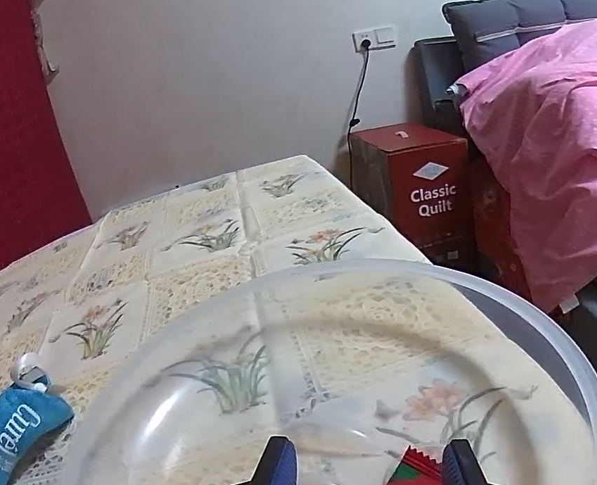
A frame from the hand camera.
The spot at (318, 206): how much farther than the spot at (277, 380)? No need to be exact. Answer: 0.2 m
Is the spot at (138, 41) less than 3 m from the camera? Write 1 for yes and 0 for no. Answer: 1
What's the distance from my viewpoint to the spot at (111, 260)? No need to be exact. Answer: 0.4 m
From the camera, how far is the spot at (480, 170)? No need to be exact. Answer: 1.3 m
